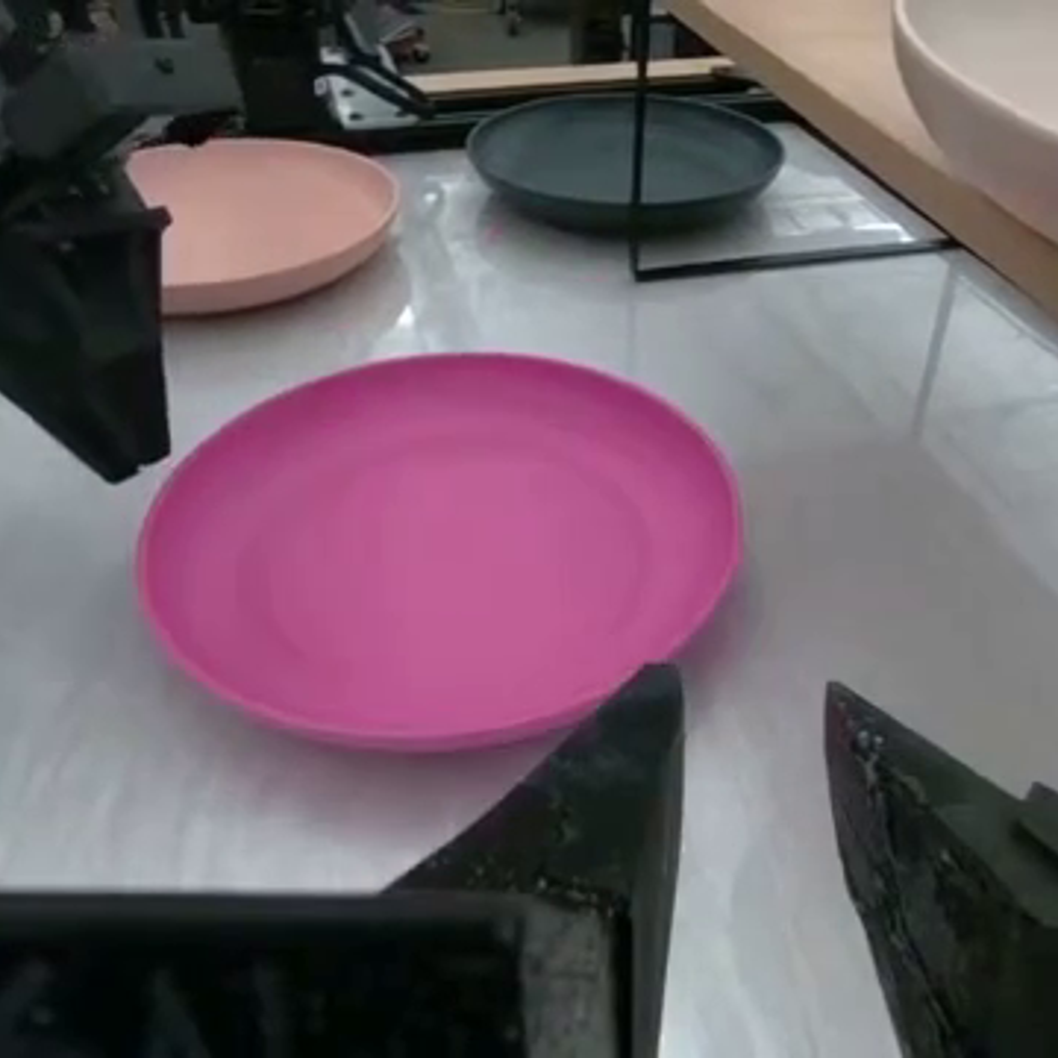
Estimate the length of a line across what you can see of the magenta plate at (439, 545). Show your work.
Physical size: about 19.7 cm
Opposite edges: (136, 552), (742, 552)
Size in the image = 742 - 136 = 606 px
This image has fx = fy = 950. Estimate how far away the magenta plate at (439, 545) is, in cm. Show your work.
Depth = focal length * physical size / size in the image = 950 * 19.7 / 606 = 30.9 cm
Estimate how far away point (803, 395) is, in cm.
42.9
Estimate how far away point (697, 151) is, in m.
0.614
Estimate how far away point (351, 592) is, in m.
0.321
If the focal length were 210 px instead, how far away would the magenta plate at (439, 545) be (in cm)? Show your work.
Depth = focal length * physical size / size in the image = 210 * 19.7 / 606 = 6.8 cm
